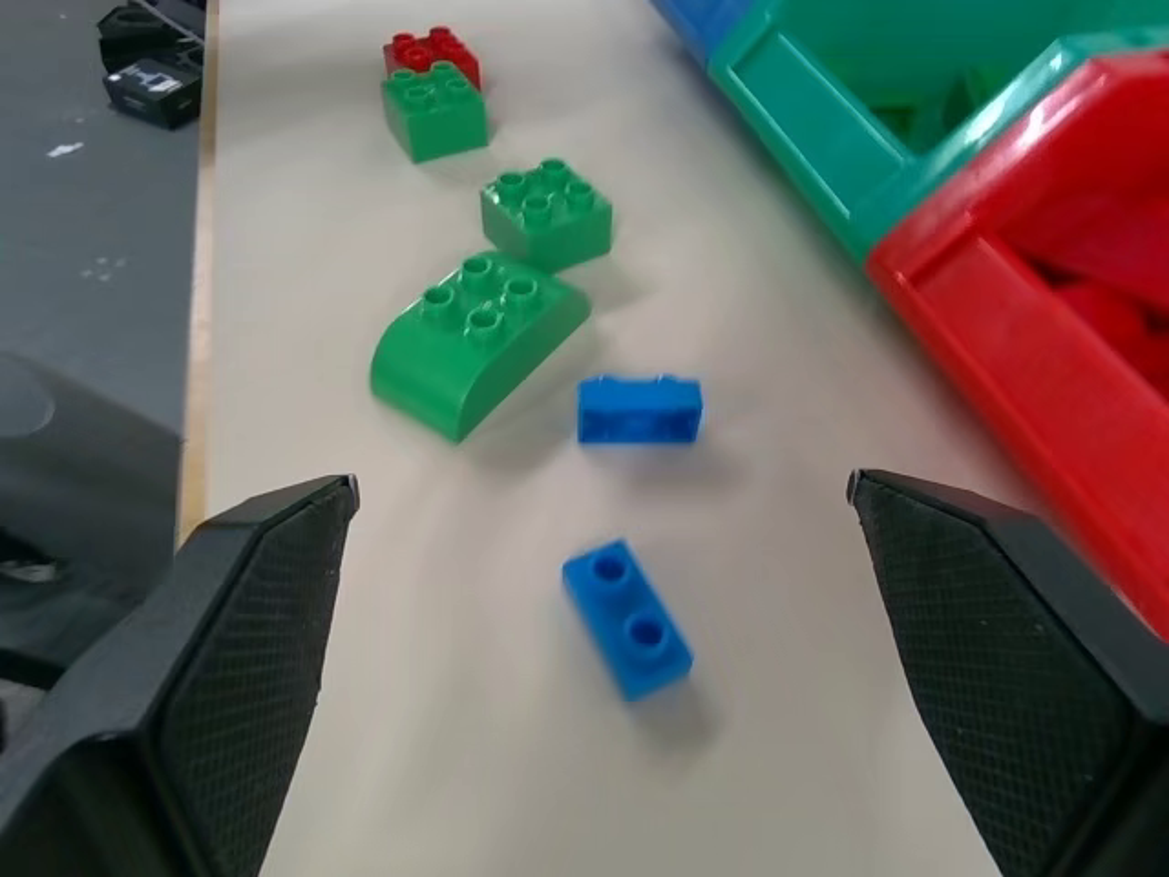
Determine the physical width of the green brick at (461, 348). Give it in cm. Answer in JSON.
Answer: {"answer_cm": 3.5}
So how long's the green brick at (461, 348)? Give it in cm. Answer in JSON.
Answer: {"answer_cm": 5.3}
